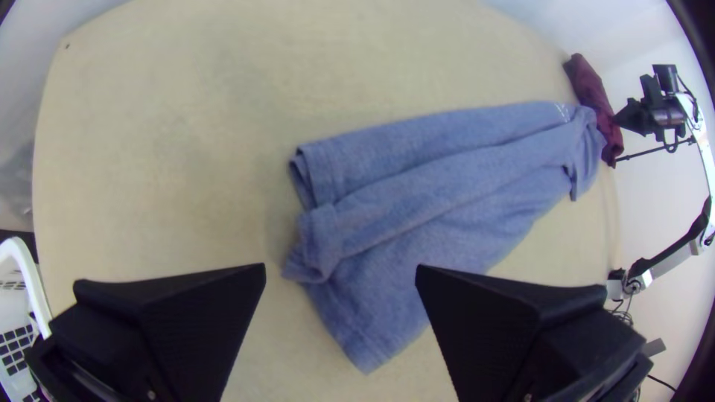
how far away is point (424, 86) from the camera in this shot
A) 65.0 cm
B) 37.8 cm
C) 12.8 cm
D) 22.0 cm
D
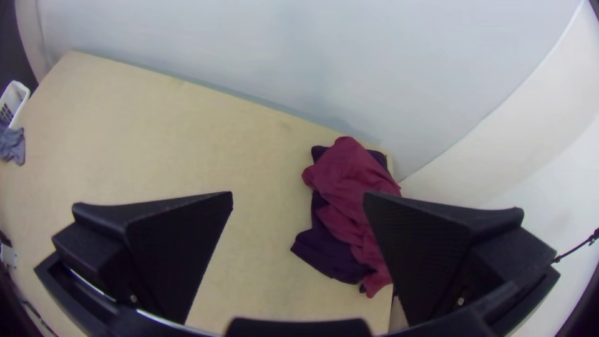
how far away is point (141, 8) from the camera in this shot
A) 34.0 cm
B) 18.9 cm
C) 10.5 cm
A
